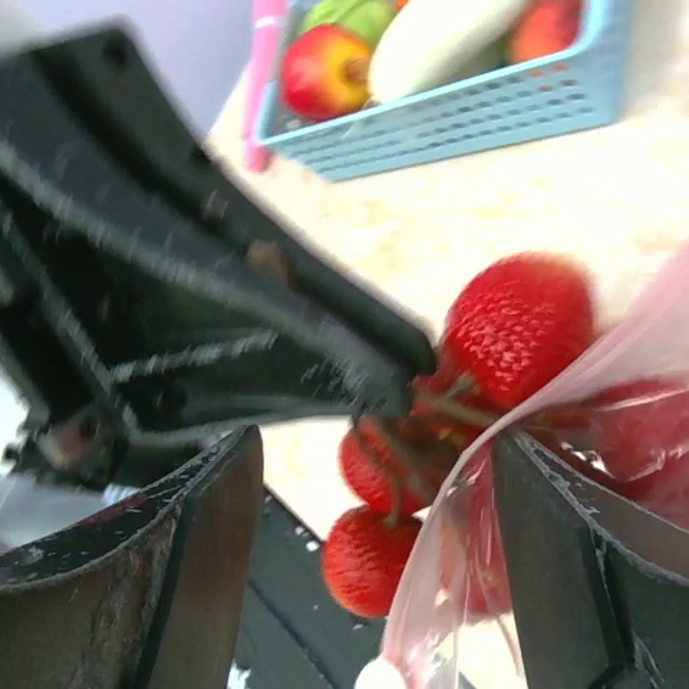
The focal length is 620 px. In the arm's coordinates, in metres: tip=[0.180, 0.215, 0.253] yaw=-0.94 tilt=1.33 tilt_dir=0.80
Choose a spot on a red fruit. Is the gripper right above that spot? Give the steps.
Red fruit: pixel (365, 551)
Going straight down, the gripper lands at: (377, 434)
Error right in the picture ~ -0.033 m
Error up in the picture ~ -0.022 m
Picture right, in the arm's axes = (cos(yaw), sin(yaw)) = (cos(-0.94), sin(-0.94)) = (0.590, -0.808)
Picture up, in the arm's axes = (-sin(yaw), cos(yaw)) = (0.808, 0.590)
Move = error right * picture right + error up * picture up = -0.033 * (0.590, -0.808) + (-0.022) * (0.808, 0.590) = (-0.037, 0.014) m
Goal = tip + move = (0.180, 0.215) + (-0.037, 0.014) = (0.143, 0.229) m
Length of the move = sqrt((-0.037)**2 + 0.014**2) = 0.040 m
Lined up (within 0.02 m)? 0.040 >= 0.02, so no
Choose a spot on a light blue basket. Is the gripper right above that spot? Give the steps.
Light blue basket: pixel (551, 96)
Going straight down, the gripper lands at: (377, 434)
Error right in the picture ~ 0.000 m
Error up in the picture ~ 0.266 m
Picture right, in the arm's axes = (cos(yaw), sin(yaw)) = (cos(-0.94), sin(-0.94)) = (0.590, -0.808)
Picture up, in the arm's axes = (-sin(yaw), cos(yaw)) = (0.808, 0.590)
Move = error right * picture right + error up * picture up = 0.000 * (0.590, -0.808) + 0.266 * (0.808, 0.590) = (0.215, 0.157) m
Goal = tip + move = (0.180, 0.215) + (0.215, 0.157) = (0.395, 0.372) m
Length of the move = sqrt(0.215**2 + 0.157**2) = 0.266 m
Lined up (within 0.02 m)? 0.266 >= 0.02, so no
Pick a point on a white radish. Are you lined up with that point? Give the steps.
White radish: pixel (441, 32)
Going straight down, the gripper lands at: (377, 434)
Error right in the picture ~ -0.050 m (measured in the arm's xy plane; from this camera angle, the point appears right of the landing spot)
Error up in the picture ~ 0.305 m
Picture right, in the arm's axes = (cos(yaw), sin(yaw)) = (cos(-0.94), sin(-0.94)) = (0.590, -0.808)
Picture up, in the arm's axes = (-sin(yaw), cos(yaw)) = (0.808, 0.590)
Move = error right * picture right + error up * picture up = -0.050 * (0.590, -0.808) + 0.305 * (0.808, 0.590) = (0.217, 0.220) m
Goal = tip + move = (0.180, 0.215) + (0.217, 0.220) = (0.397, 0.435) m
Length of the move = sqrt(0.217**2 + 0.220**2) = 0.309 m
Lined up (within 0.02 m)? 0.309 >= 0.02, so no
